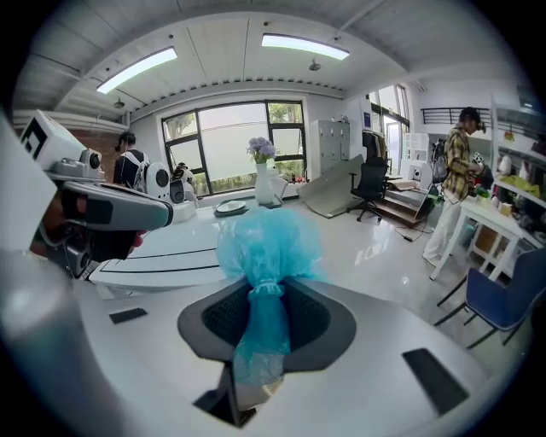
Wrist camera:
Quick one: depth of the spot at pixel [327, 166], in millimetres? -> Approx. 2754 mm.
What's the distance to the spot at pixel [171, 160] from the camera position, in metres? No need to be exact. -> Approx. 2.64 m.
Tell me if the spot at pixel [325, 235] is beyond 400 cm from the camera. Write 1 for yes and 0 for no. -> 0
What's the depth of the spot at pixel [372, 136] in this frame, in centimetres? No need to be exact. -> Approx. 267 cm.
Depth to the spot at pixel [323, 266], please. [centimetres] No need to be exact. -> Approx. 121 cm.
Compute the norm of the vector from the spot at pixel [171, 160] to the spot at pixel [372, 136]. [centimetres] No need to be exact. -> Approx. 533 cm.
